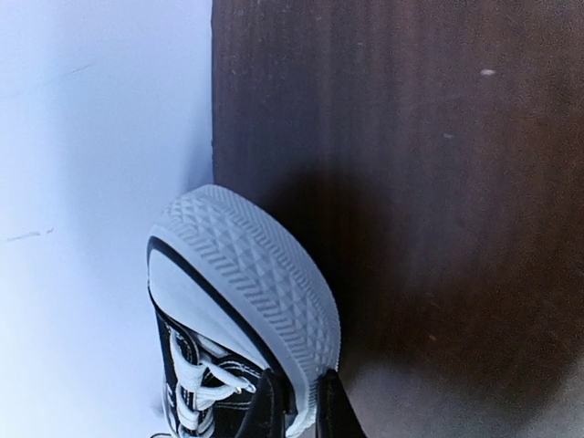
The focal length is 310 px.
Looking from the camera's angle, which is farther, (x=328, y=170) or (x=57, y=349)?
(x=57, y=349)

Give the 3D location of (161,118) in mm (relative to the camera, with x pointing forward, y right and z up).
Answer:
(134, -65, 48)

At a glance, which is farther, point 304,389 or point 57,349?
point 57,349

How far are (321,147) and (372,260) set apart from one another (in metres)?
0.035

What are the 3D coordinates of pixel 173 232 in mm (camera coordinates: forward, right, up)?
(81, -34, -4)

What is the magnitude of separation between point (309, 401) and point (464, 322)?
4.8cm

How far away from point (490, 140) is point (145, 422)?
27.8cm

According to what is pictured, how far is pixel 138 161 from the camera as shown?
0.442 feet

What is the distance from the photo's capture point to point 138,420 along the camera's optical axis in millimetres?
185

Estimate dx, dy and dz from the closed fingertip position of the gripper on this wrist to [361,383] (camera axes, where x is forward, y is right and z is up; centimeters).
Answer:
(0.7, 2.2, -0.5)

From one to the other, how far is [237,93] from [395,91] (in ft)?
0.226

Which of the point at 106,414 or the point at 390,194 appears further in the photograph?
the point at 106,414

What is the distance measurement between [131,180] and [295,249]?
0.098 m

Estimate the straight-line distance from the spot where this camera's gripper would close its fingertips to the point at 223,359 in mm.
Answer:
28

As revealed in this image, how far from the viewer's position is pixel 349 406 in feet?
0.223

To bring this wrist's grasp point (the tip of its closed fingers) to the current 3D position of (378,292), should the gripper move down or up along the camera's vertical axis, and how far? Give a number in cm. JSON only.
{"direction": "up", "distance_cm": 3.3}

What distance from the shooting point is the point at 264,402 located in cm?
7.0

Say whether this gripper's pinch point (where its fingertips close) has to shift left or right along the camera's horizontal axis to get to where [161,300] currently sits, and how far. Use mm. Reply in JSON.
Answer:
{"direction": "left", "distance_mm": 46}

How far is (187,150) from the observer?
0.478ft

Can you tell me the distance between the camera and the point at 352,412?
0.214 ft

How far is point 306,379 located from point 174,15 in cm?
15.7

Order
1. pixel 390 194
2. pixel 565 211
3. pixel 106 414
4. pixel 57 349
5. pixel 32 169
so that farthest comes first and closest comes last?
1. pixel 106 414
2. pixel 57 349
3. pixel 32 169
4. pixel 390 194
5. pixel 565 211

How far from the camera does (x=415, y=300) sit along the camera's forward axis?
74 millimetres

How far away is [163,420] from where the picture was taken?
20.1cm

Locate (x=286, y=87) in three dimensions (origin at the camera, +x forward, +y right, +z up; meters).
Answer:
(0.091, -0.003, 0.041)

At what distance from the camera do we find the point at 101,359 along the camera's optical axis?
0.498 feet

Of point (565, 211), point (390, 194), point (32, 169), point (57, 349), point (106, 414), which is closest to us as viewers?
point (565, 211)
